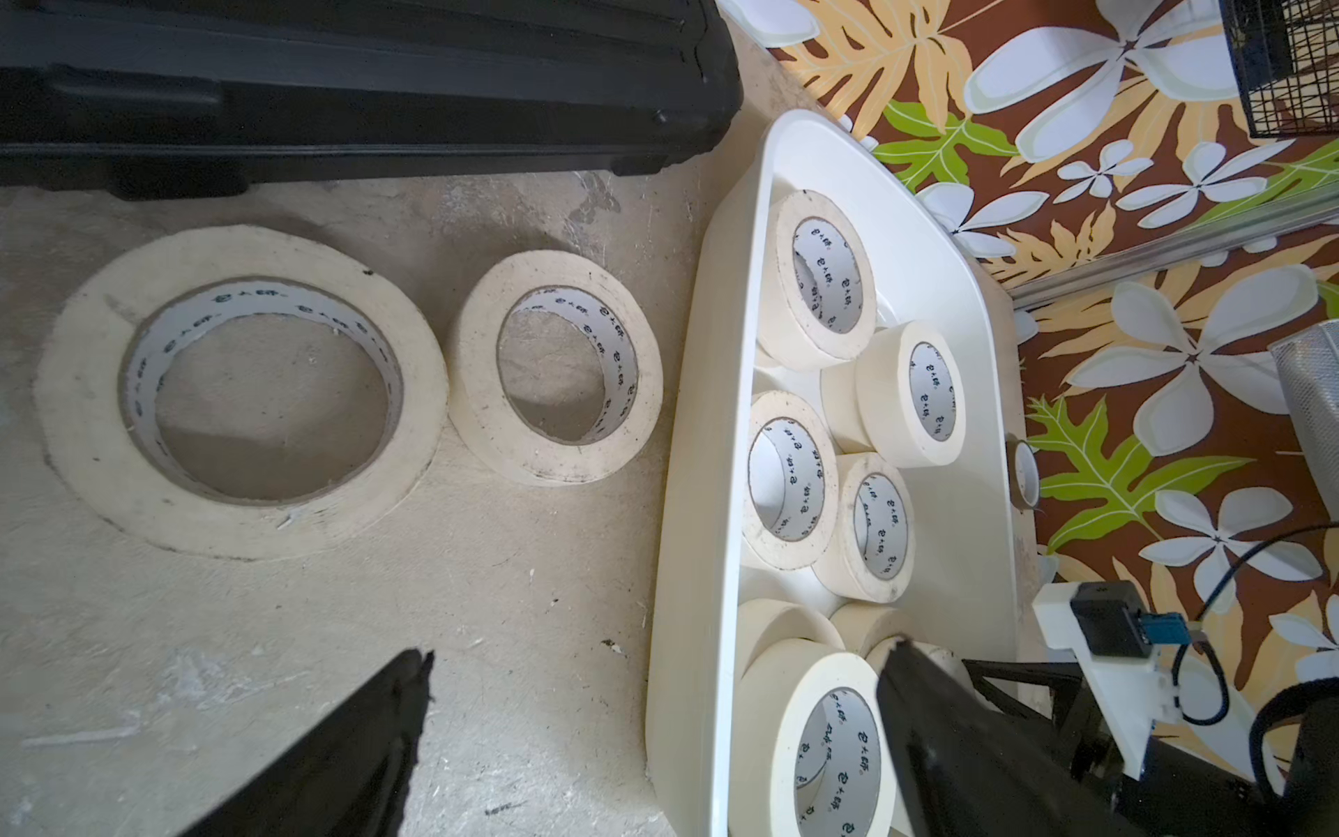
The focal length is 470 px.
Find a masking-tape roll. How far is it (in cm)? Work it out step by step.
Location: (202, 277)
Edges: (198, 553), (283, 234)
Span in the image = √((283 - 198)² + (553 - 234)²) = 330 px
Real span ≈ 11.1 cm
Depth = focal length × real span / span in the image = 470 × 11.1 / 330 = 15.8 cm
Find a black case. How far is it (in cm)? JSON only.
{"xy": [155, 97], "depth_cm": 14.3}
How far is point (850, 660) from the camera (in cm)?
27.9
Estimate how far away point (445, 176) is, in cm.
24.8
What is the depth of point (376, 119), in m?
0.189
